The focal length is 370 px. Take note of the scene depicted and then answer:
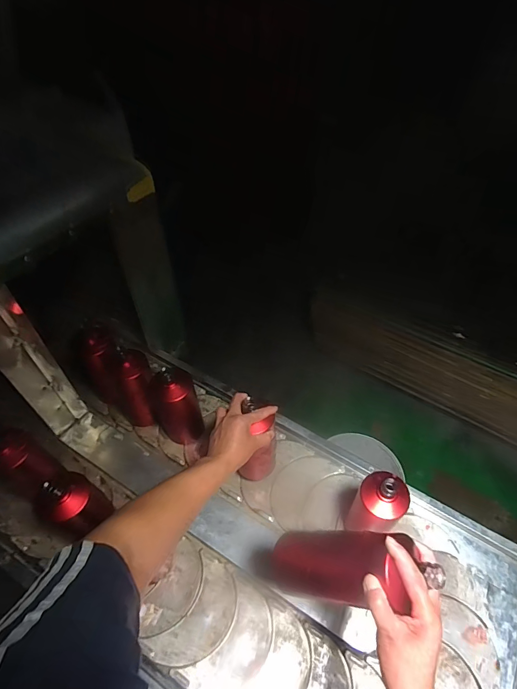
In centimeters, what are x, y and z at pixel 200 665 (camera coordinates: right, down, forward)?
(-9.2, 51.9, 56.2)

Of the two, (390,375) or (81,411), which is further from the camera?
(390,375)

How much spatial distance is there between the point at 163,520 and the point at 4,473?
50.3 cm

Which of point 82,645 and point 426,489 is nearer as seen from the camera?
point 82,645

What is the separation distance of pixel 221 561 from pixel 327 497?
240 mm

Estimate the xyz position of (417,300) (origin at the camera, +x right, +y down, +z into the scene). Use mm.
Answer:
(683, -179, 1566)

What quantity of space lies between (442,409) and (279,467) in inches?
41.85

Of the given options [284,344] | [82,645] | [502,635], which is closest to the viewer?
[82,645]

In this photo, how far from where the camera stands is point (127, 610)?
0.313m

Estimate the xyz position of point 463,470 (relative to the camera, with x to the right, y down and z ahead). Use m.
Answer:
(0.852, 0.524, 1.433)

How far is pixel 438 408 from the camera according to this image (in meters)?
1.548

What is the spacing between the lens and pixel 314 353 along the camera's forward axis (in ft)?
5.839

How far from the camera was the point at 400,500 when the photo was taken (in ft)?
1.884

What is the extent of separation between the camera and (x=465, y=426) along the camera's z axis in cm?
148.9

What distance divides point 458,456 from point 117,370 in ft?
4.519

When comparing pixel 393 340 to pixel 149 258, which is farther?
pixel 393 340

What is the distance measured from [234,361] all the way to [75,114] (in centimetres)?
105.0

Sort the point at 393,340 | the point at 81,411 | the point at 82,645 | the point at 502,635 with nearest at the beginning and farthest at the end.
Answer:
the point at 82,645 < the point at 502,635 < the point at 81,411 < the point at 393,340

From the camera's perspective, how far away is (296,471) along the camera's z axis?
0.780 m

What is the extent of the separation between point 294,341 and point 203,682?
54.72 inches

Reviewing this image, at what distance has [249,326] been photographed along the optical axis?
179.8cm

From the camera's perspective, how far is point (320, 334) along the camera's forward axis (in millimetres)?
1766

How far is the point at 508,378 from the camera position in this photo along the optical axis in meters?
1.354
